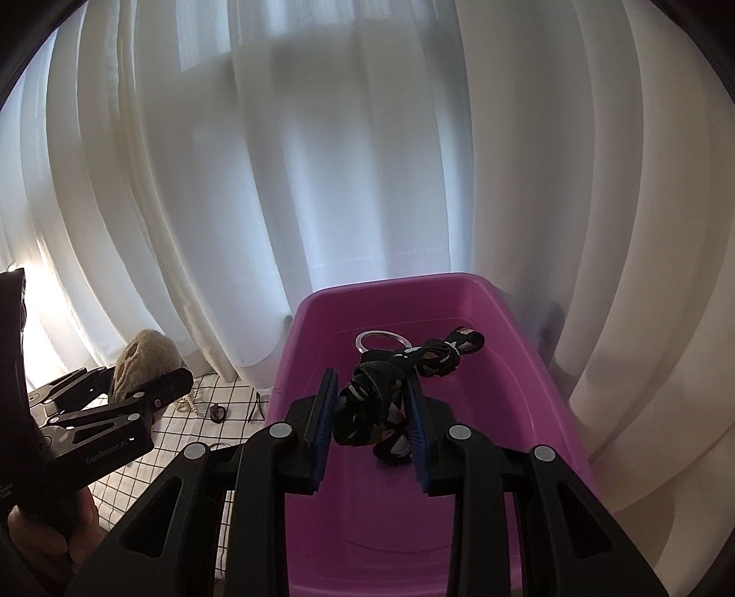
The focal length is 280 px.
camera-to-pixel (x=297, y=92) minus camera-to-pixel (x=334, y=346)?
-5.3 inches.
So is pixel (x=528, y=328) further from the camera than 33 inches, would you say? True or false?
False.
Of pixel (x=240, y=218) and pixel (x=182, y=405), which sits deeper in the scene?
Pixel (x=182, y=405).
